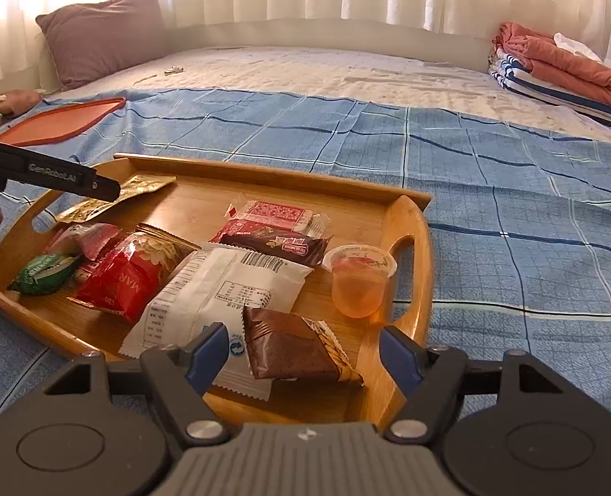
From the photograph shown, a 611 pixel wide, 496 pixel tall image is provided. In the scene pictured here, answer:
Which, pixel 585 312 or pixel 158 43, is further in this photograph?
pixel 158 43

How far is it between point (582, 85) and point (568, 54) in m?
0.114

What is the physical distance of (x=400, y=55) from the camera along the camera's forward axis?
4.200ft

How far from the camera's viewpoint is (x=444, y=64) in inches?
47.50

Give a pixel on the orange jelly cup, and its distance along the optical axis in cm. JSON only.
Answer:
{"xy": [359, 281], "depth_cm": 21.4}

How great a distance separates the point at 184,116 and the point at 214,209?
0.337 metres

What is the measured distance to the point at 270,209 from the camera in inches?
12.11

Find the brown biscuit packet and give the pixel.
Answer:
(294, 347)

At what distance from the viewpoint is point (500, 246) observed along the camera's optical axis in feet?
0.946

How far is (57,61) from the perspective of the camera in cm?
98.9

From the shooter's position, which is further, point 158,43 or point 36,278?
point 158,43

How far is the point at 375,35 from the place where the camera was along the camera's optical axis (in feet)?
4.124

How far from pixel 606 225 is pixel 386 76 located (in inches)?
29.88

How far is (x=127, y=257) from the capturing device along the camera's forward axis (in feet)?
0.689

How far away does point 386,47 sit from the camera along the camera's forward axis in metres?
1.276

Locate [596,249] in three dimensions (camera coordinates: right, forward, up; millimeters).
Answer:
(310, 279, -2)

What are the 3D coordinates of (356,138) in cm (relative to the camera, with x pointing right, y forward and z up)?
(7.1, 46.8, 15.2)

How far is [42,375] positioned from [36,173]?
0.436ft

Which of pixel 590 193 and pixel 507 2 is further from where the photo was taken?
pixel 507 2
